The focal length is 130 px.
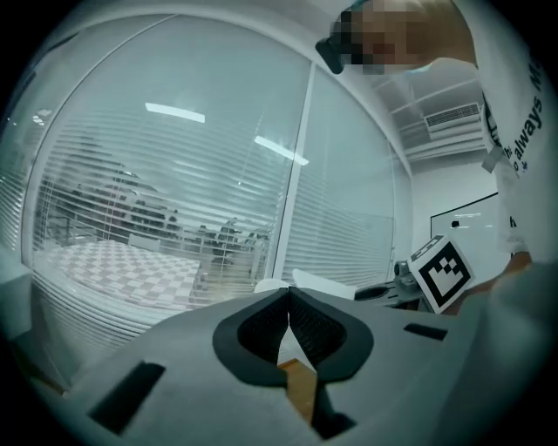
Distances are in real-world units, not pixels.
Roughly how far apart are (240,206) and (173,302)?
1.113ft

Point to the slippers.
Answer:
(315, 285)

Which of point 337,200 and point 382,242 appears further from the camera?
point 382,242

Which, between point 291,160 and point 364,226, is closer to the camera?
point 291,160

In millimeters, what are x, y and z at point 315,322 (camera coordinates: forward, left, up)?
(71, -21, -63)

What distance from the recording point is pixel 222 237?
349 millimetres

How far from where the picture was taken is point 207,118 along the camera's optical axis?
310 millimetres

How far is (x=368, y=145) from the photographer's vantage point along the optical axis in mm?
781

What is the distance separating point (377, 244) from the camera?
2.560 ft

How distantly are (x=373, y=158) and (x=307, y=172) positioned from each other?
2.324 ft

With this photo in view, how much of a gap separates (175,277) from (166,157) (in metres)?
0.324

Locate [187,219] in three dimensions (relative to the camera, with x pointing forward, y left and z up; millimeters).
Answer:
(301, 250, 12)

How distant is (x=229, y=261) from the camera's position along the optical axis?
35.6 centimetres

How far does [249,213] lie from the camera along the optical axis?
0.387 meters

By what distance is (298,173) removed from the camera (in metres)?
0.458

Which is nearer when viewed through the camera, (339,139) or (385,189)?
(339,139)

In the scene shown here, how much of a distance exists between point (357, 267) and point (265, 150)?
2.420 feet

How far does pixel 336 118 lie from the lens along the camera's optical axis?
61.8cm
